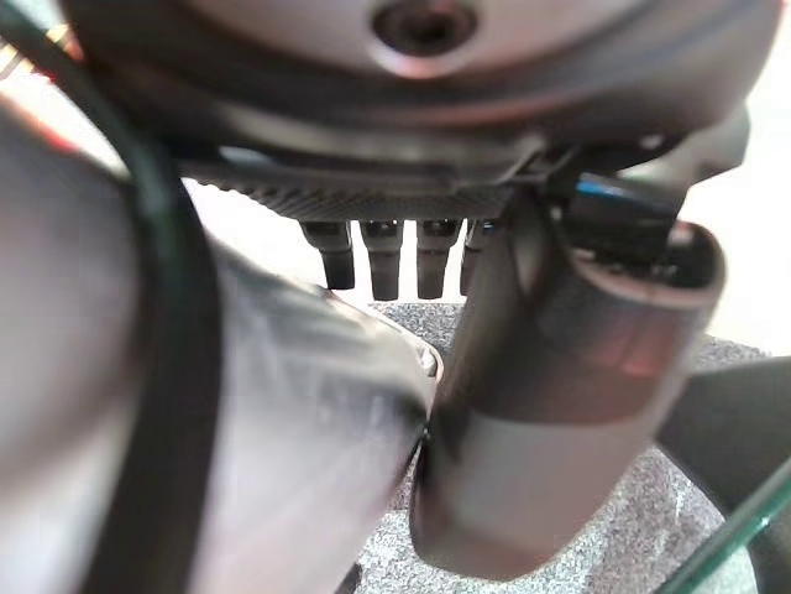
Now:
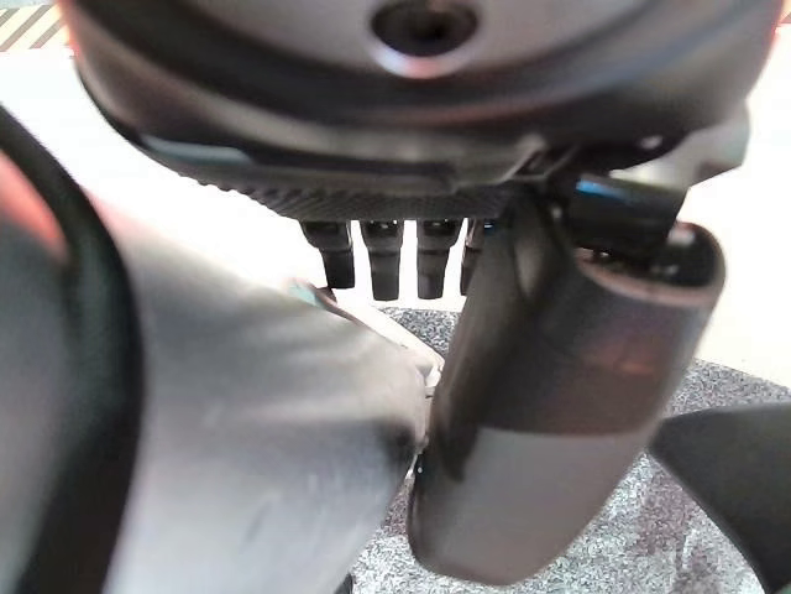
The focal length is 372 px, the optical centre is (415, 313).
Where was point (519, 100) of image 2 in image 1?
on the gripper
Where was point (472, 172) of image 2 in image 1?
on the gripper
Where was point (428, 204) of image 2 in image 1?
on the gripper
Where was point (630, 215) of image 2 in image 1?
on the gripper
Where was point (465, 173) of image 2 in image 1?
on the gripper
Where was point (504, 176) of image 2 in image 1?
on the gripper
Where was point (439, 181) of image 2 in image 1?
on the gripper
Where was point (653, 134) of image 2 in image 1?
on the gripper
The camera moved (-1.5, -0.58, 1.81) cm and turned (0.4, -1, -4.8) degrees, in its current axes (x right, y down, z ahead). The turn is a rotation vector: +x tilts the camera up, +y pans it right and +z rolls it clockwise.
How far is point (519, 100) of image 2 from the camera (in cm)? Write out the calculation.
Match in image 1: it moves with the camera, so can't triangulate
Depth by eye ≈ 5.0 cm
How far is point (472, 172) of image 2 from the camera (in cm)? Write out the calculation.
Match in image 1: it moves with the camera, so can't triangulate
Depth by eye ≈ 6.1 cm
